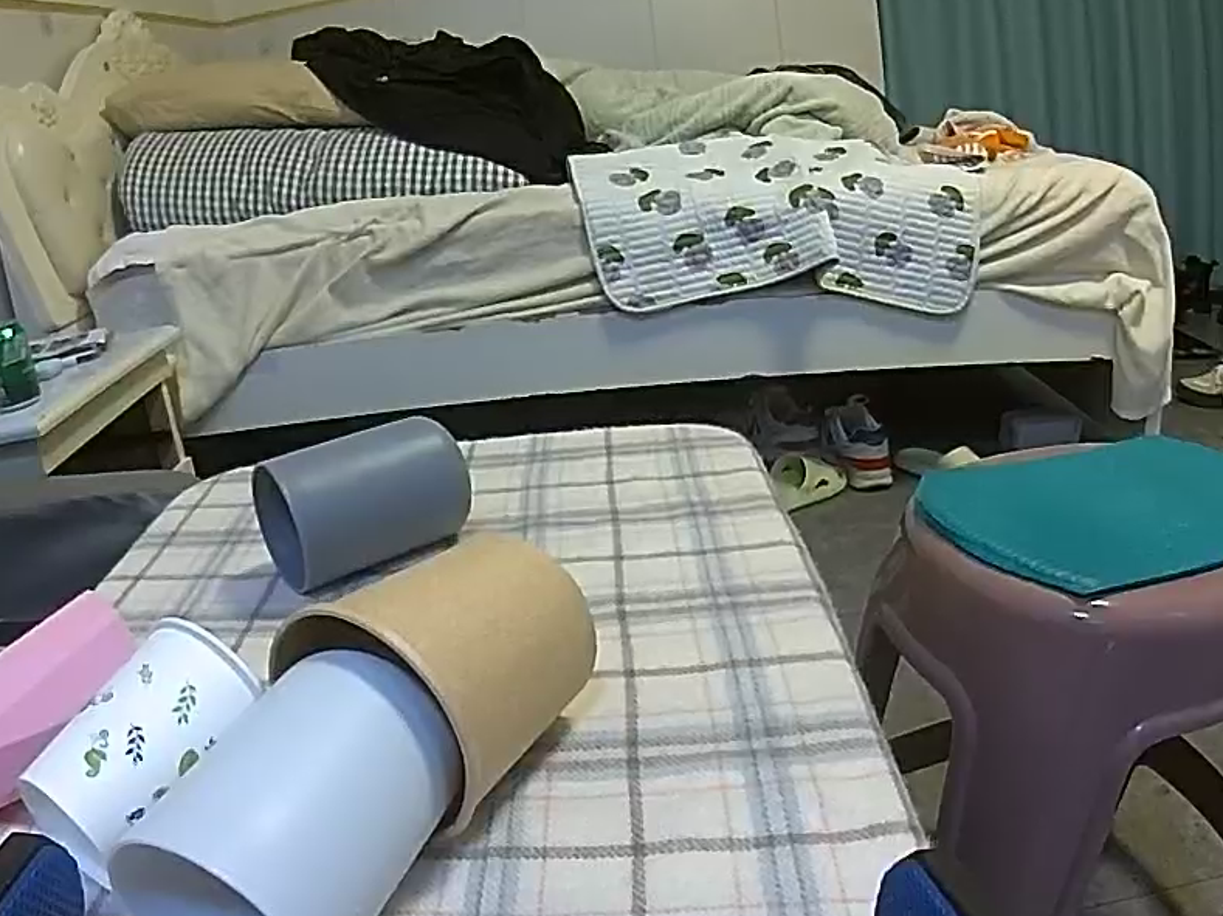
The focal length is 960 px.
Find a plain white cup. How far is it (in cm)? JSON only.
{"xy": [272, 860], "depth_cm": 22.9}
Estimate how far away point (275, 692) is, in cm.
28.9
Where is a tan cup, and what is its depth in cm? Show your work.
Position in the image: (487, 623)
Edges: (370, 583), (541, 734)
Apparent span = sqrt((541 - 370)**2 + (734 - 583)**2) = 228 px
True span ~ 7.6 cm
Depth = focal length * true span / apparent span = 960 * 7.6 / 228 = 32.0 cm
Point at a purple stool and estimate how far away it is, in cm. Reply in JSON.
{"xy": [1065, 693], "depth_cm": 47.3}
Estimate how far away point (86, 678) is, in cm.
35.3
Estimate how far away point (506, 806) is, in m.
0.327
